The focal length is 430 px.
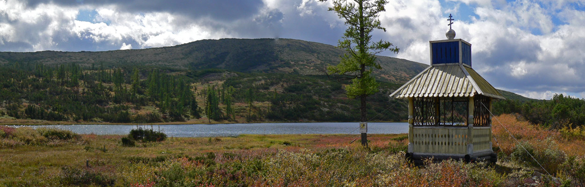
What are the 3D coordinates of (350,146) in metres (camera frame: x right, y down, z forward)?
(3.17, 2.90, 23.14)

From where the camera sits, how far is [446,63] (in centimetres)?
1785

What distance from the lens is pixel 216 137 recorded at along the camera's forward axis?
40885 millimetres

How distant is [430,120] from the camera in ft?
65.6

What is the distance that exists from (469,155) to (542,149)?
503cm

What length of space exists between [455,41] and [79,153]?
19087 mm

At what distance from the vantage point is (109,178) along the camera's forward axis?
14.6m

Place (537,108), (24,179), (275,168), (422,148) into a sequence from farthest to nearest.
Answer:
(537,108)
(422,148)
(24,179)
(275,168)

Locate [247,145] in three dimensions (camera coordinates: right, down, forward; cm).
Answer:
(-335, 388, 3228)

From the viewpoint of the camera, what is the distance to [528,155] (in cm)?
1783

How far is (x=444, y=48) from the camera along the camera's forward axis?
17978mm

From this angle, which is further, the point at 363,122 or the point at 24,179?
the point at 363,122

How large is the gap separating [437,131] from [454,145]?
0.82 metres

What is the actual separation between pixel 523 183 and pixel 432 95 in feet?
15.3

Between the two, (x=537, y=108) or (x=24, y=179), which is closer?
(x=24, y=179)

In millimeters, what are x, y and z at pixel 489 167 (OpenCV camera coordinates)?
(6690, 2489, 14306)

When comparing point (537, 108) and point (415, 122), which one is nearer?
point (415, 122)

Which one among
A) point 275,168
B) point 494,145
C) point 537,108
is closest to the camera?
point 275,168

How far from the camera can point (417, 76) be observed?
58.2 feet

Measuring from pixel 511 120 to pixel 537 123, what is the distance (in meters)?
11.1

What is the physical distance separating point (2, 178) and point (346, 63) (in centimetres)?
1684

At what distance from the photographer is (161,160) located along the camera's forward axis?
1882cm

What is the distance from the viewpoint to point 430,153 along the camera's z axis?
54.1 feet
